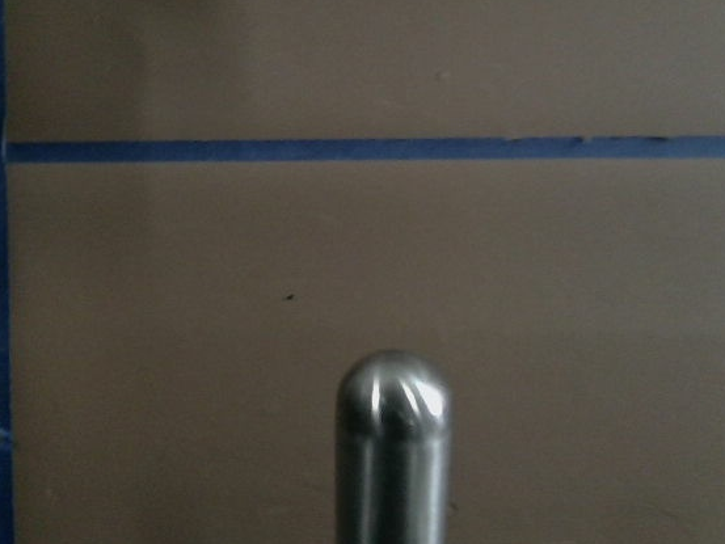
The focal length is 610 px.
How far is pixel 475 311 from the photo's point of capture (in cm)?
26.9

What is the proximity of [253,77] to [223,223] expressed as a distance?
0.220 feet

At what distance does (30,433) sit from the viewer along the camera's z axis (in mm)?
277

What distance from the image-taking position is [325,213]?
0.272 m

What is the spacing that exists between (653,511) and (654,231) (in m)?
0.121

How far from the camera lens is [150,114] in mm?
275

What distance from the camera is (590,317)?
0.268 metres

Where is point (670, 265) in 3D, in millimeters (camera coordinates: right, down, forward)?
(132, -3, 266)

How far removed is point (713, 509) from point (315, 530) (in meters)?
0.173

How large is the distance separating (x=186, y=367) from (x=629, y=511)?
204 millimetres

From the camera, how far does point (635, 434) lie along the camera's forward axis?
26.7 centimetres

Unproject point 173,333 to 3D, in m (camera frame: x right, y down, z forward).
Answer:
(-0.085, 0.028, 0.274)

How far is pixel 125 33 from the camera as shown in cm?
27.5

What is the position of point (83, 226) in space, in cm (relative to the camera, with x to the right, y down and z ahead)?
(-12.8, -2.1, 27.6)

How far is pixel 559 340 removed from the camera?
268mm

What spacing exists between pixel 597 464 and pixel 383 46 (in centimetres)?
20.6

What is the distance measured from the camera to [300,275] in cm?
27.2

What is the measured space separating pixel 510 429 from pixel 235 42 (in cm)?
21.1
